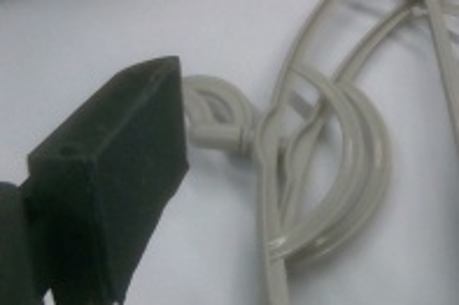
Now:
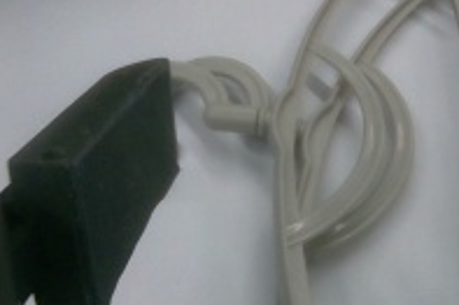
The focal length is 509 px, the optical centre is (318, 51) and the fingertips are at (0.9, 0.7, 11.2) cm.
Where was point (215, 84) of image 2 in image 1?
[200, 103]
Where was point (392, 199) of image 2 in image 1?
[370, 214]
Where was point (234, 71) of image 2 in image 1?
[218, 89]
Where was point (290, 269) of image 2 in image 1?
[272, 284]
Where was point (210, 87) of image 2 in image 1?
[195, 105]
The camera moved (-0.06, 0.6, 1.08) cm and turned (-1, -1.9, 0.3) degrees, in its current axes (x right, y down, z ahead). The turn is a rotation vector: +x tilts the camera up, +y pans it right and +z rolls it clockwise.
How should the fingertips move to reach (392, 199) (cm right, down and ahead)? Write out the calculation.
Match in image 1: (370, 214)
Lens distortion: small
With the camera's turn undone = (370, 214) rotated by (1, 1.9, -0.3) degrees = (388, 205)
Shift in y = 205 − 199 = 6 px, too small to triangulate
Estimated depth ≈ 22.0 cm
Right of the camera = (x − centre x) × depth / focal length = (392 − 318) × 22.0 / 509 = 3.2 cm
Down from the camera = (y − centre y) × depth / focal length = (199 − 51) × 22.0 / 509 = 6.4 cm
Offset = (right, down, depth) − fingertips = (3.2, 6.4, 22.0) − (0.9, 0.7, 11.2) = (2.3, 5.7, 10.8) cm
Between the fingers? no
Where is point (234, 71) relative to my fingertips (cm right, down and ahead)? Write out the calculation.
Match in image 1: (218, 89)
Lens distortion: small
With the camera's turn undone = (218, 89) rotated by (1, 1.9, -0.3) degrees = (236, 80)
Shift in y = 80 − 71 = 9 px, too small to triangulate
Estimated depth ≈ 26.6 cm
Right of the camera = (x − centre x) × depth / focal length = (234 − 318) × 26.6 / 509 = -4.4 cm
Down from the camera = (y − centre y) × depth / focal length = (71 − 51) × 26.6 / 509 = 1.0 cm
Offset = (right, down, depth) − fingertips = (-4.4, 1.0, 26.6) − (0.9, 0.7, 11.2) = (-5.3, 0.3, 15.4) cm
Between the fingers? no
